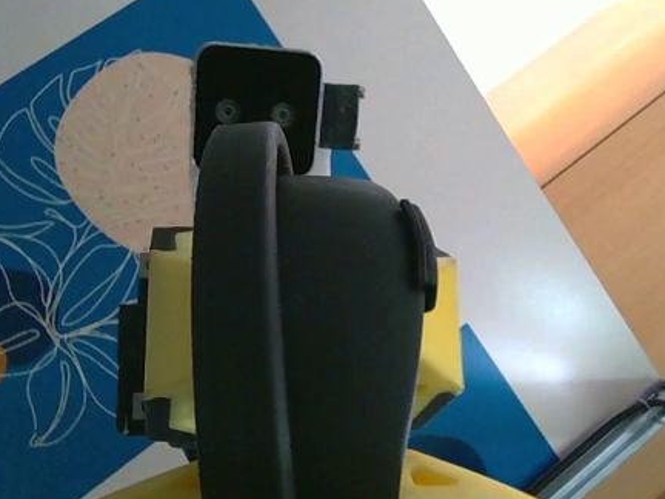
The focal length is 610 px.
Could you estimate how far the spot at pixel (370, 116) is from the camera?
74.3 cm

Give me the direct distance from the spot at pixel (562, 76) to the spot at pixel (662, 167).
24.1 cm

For this photo, is the spot at pixel (613, 373) or the spot at pixel (631, 134) closer to the camera?
The spot at pixel (613, 373)

